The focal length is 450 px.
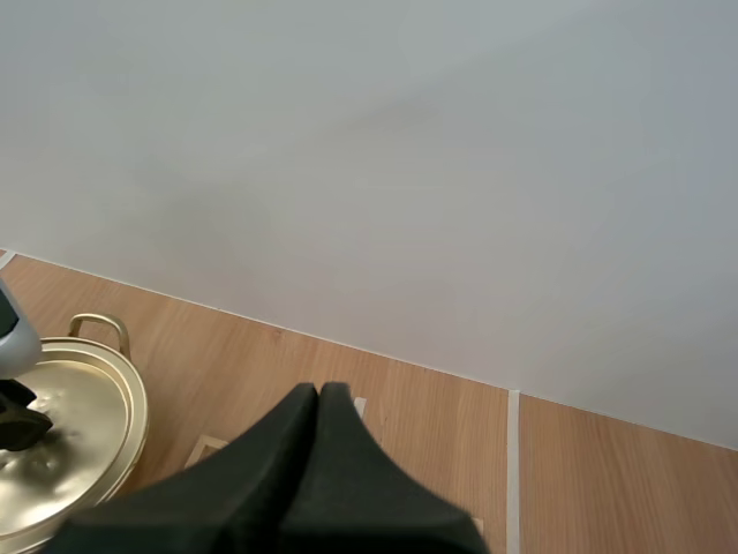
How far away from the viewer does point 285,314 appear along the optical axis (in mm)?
499

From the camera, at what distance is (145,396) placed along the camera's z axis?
0.364m

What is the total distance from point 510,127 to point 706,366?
307 mm

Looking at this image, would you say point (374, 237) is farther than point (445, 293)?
No

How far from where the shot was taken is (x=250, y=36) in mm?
287

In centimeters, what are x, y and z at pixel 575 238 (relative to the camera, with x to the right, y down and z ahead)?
(15.6, -3.3, 34.1)

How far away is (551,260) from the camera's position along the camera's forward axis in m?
0.362

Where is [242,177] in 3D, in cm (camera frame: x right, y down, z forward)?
(-10.8, -8.7, 37.2)

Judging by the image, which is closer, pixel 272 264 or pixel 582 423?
pixel 272 264

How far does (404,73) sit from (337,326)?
28.4cm

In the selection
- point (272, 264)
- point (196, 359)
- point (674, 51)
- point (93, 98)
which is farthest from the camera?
point (196, 359)

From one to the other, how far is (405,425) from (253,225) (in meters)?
0.250

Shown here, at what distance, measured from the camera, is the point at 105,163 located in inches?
15.60

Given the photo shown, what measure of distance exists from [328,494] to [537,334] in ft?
1.325

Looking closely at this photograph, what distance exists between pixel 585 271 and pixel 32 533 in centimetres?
44.1

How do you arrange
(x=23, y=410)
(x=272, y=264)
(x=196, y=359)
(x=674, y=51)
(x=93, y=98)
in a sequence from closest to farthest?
(x=674, y=51)
(x=23, y=410)
(x=93, y=98)
(x=272, y=264)
(x=196, y=359)

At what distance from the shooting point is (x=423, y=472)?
42.8 cm

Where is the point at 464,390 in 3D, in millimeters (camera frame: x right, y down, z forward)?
(102, 121, 495)

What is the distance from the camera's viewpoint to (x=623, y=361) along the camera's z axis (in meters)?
0.429

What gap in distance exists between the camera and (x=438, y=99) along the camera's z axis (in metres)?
0.288

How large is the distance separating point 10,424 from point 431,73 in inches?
14.51

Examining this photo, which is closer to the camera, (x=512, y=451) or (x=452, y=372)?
(x=512, y=451)

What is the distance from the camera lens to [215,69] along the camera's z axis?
309 millimetres
